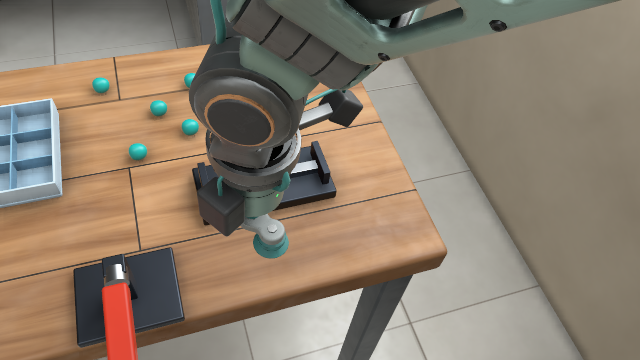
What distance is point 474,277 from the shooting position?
1576 millimetres

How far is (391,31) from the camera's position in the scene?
0.22m

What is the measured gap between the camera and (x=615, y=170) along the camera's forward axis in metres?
1.21

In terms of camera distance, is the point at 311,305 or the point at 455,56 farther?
the point at 455,56

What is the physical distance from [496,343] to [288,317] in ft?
1.92

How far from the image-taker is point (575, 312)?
144.6 cm

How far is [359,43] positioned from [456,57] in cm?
163.9

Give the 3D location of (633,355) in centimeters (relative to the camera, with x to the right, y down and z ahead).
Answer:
(76.7, 42.9, 127.4)

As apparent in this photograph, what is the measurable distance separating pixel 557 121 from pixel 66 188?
117.8 centimetres

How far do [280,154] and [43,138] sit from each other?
0.53 metres

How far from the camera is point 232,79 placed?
0.962 ft

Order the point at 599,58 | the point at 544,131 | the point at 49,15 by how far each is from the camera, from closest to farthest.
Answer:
1. the point at 599,58
2. the point at 544,131
3. the point at 49,15

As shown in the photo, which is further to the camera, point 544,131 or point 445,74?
point 445,74

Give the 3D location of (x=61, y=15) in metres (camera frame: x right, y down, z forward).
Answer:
(-1.052, -0.669, 2.121)

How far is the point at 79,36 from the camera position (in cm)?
205.6

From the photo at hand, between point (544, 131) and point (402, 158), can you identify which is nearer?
point (544, 131)

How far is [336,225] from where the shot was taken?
0.72 metres

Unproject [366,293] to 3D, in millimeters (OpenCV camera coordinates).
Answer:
(81, 198, 910)

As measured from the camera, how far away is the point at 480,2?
0.548 ft

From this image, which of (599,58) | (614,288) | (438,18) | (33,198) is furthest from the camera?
(614,288)

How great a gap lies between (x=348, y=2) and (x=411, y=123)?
1.75 m

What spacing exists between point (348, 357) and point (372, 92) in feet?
3.77

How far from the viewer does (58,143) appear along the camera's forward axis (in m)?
0.75
